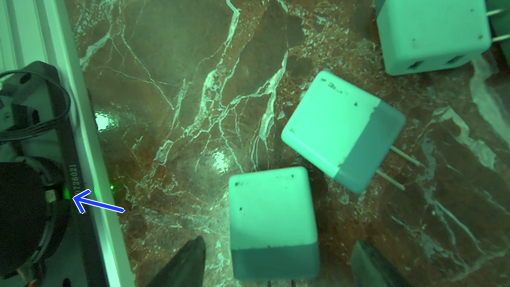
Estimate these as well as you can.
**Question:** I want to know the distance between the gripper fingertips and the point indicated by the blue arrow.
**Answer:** 14.1 cm

